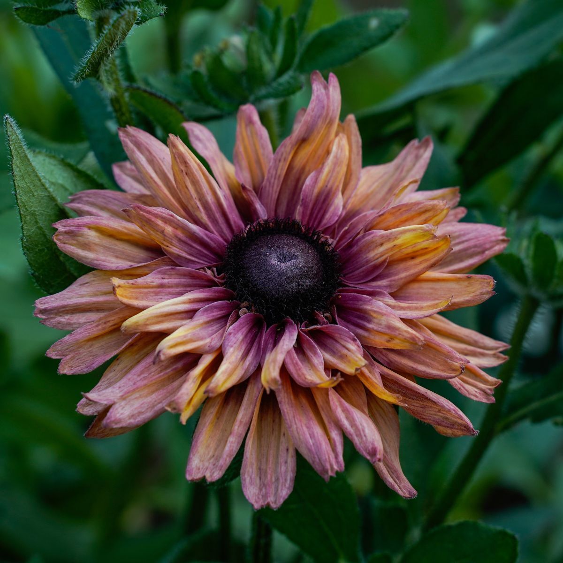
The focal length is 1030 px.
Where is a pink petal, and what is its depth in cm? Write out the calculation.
Position in the image: (302, 148)
Endpoints: (270, 216), (336, 79)
Size in pixels = √((336 − 270)² + (216 − 79)²) = 152 px
Real size ≈ 2.7 cm
Depth = focal length × real size ÷ size in pixels = 1030 × 2.7 ÷ 152 = 18.3 cm
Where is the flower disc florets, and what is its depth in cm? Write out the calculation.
Position in the image: (282, 270)
Endpoints: (227, 251), (337, 287)
Size in pixels = √((337 − 227)² + (287 − 251)²) = 116 px
Real size ≈ 2.0 cm
Depth = focal length × real size ÷ size in pixels = 1030 × 2.0 ÷ 116 = 17.8 cm
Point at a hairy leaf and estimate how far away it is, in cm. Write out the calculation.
Position in the image: (349, 39)
Endpoints: (297, 64), (405, 11)
Size in pixels = √((405 − 297)² + (64 − 11)²) = 120 px
Real size ≈ 2.5 cm
Depth = focal length × real size ÷ size in pixels = 1030 × 2.5 ÷ 120 = 21.5 cm
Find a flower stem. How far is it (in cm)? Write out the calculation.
Position in the image: (487, 420)
Endpoints: (430, 528), (536, 300)
Size in pixels = √((536 − 430)² + (528 − 300)²) = 251 px
Real size ≈ 4.9 cm
Depth = focal length × real size ÷ size in pixels = 1030 × 4.9 ÷ 251 = 20.1 cm
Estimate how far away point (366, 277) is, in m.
0.175
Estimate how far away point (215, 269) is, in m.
0.180
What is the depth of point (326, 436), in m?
0.157
